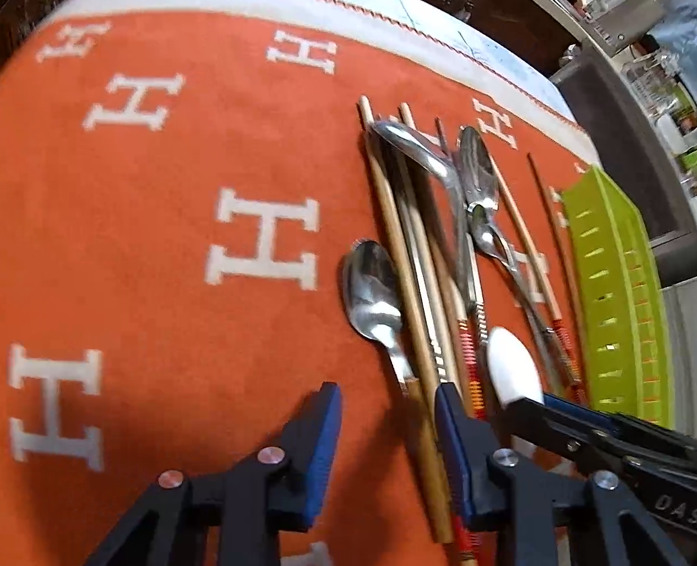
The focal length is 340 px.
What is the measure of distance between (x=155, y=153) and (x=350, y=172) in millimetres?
98

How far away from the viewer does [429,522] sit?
12.5 cm

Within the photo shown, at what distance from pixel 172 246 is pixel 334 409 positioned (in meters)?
0.088

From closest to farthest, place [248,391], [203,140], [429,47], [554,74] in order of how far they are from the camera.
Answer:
[248,391], [203,140], [429,47], [554,74]

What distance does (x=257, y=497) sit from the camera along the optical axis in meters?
0.063

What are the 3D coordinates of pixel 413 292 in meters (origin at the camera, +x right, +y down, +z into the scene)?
(0.029, 0.004, 0.150)

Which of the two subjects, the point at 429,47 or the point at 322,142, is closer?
the point at 322,142

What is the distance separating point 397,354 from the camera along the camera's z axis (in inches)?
5.63

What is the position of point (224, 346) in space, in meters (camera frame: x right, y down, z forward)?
(-0.047, 0.023, 0.119)

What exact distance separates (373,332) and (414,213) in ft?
0.225

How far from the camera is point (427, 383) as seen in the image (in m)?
0.139

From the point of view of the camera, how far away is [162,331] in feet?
0.364

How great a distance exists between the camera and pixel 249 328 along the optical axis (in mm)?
125

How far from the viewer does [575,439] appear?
10.8 centimetres

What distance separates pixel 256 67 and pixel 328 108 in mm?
53

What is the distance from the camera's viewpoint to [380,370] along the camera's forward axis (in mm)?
141

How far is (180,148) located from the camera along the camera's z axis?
5.31 inches

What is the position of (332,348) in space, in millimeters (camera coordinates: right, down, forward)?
(-7, 26, 136)

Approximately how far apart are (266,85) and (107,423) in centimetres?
18.1

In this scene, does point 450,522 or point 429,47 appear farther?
point 429,47

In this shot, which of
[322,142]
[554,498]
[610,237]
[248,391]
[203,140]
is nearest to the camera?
[554,498]

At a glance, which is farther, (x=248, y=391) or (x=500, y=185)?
(x=500, y=185)
